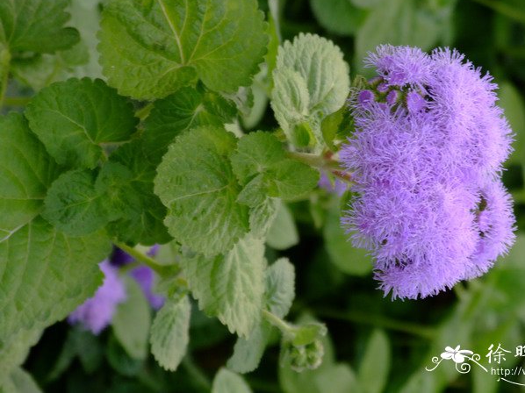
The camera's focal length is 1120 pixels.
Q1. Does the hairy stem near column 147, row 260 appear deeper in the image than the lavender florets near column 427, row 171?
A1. yes

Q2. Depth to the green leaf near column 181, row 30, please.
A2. 26.8 centimeters

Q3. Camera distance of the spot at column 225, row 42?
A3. 26.9 centimeters

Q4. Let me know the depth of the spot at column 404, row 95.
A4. 25.7 centimeters

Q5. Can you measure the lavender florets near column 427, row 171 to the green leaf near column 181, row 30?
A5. 6.9 centimeters

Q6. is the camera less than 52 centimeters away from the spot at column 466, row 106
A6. yes

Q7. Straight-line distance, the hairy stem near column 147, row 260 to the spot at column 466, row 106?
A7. 9.8 centimeters

